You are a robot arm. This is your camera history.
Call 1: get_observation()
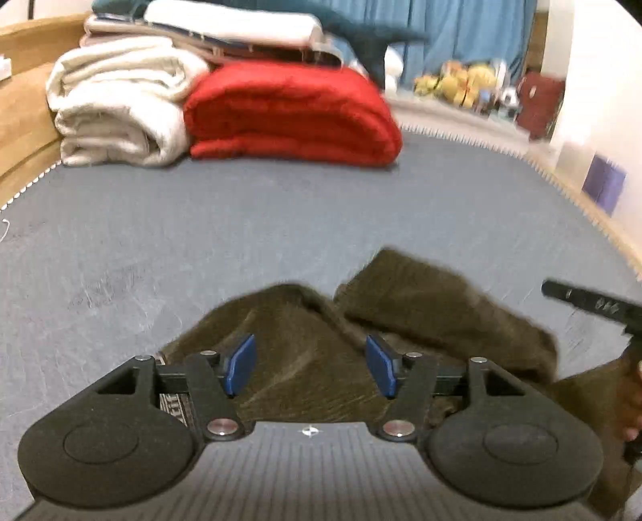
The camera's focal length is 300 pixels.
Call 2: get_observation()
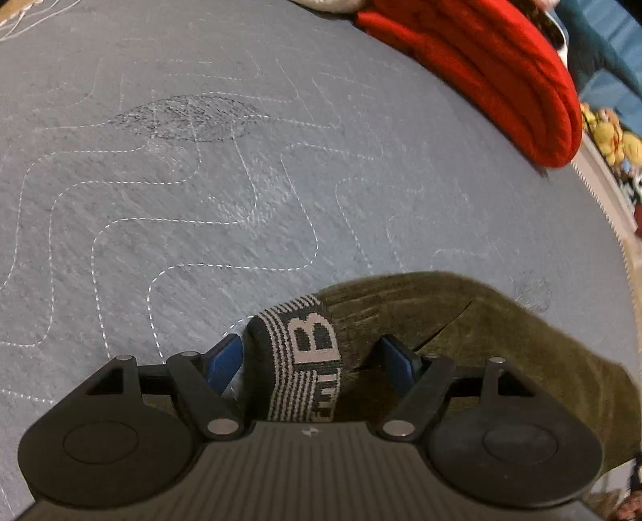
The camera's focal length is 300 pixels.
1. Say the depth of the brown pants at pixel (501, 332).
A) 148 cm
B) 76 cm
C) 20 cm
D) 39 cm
C)
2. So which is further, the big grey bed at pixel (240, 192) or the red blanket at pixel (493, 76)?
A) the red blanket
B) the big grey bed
A)
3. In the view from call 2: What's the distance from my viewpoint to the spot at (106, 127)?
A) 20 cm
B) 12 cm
A)
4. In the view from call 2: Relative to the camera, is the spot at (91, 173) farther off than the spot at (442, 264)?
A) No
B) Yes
A)
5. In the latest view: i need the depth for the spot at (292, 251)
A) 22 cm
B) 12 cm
A)
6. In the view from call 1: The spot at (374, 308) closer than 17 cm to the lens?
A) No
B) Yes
A)
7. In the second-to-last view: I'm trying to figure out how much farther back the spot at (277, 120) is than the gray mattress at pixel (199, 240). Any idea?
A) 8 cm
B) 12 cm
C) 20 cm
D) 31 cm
C)
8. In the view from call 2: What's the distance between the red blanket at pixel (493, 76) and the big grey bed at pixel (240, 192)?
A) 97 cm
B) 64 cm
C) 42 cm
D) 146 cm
B)
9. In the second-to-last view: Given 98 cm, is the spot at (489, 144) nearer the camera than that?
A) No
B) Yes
A)
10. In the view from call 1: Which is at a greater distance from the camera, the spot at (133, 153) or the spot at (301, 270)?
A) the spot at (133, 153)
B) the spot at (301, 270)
A)
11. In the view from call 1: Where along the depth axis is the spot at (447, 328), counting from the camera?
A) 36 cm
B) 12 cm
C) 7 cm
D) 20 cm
A)
